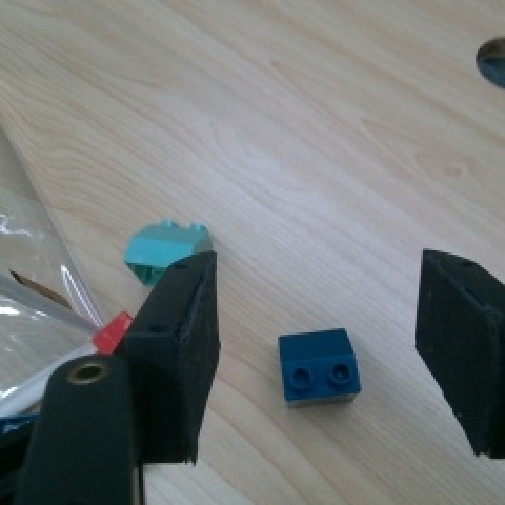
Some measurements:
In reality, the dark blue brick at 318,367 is 3.1 centimetres wide.
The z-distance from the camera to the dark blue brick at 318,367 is 19.1 centimetres.
